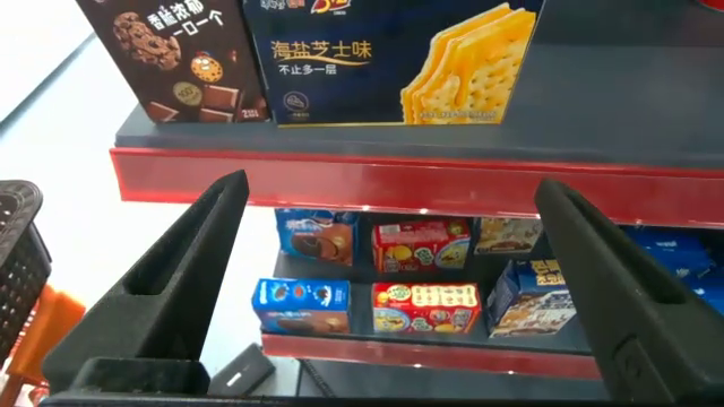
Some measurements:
- What's the depth to the brown cookie box at pixel (181, 57)? (Unit: millimeters)
- 234 mm
- does the spot at (98, 200) exceed 3000 mm in distance from the camera
True or false?
- false
- i need the depth for the dark blue cracker box at pixel (389, 62)
(Unit: millimeters)
- 224 mm
